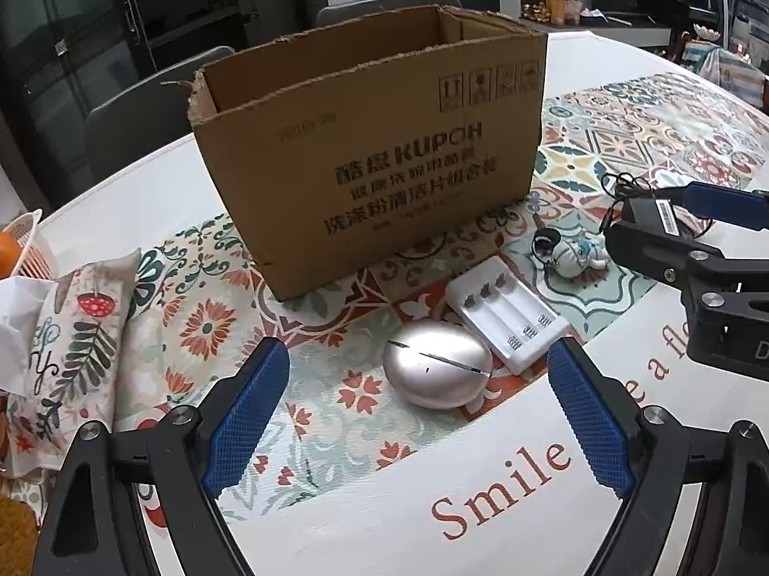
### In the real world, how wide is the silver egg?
I'd put it at 2.3 inches.

